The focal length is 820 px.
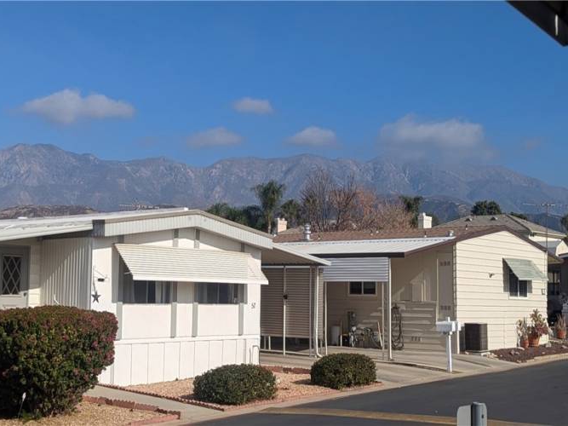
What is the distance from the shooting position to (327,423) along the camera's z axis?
1260cm

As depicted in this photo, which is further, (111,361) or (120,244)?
(120,244)

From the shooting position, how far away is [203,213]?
18624mm

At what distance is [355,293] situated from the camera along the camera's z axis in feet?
87.7

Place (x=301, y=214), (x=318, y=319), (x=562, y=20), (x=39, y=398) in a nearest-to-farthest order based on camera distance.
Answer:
(x=562, y=20) → (x=39, y=398) → (x=318, y=319) → (x=301, y=214)

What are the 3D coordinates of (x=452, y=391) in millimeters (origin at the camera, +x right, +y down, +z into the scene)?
(3447, 3648, 16804)

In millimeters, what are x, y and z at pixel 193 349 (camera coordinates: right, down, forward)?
(-2035, 3082, 18417)

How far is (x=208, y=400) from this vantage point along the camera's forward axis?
15.2 m

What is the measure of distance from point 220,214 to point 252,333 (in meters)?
43.6

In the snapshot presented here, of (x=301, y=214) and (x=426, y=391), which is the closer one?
(x=426, y=391)

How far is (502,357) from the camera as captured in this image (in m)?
24.6

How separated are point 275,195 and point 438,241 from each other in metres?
41.0

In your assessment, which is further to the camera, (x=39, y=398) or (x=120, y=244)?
(x=120, y=244)

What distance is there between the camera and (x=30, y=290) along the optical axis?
16855 mm

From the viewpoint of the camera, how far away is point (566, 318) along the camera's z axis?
42.9 metres

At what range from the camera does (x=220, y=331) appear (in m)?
19.1

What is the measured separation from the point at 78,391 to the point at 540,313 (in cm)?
2050

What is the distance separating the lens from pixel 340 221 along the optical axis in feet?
186

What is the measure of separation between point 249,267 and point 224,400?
16.9 ft

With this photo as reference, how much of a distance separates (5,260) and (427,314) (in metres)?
13.5

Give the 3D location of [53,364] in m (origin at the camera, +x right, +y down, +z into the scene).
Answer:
(-3.43, 2.24, 12.08)

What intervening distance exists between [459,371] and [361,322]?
563 cm

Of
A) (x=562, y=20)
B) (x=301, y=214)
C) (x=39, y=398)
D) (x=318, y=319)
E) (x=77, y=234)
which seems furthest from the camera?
(x=301, y=214)
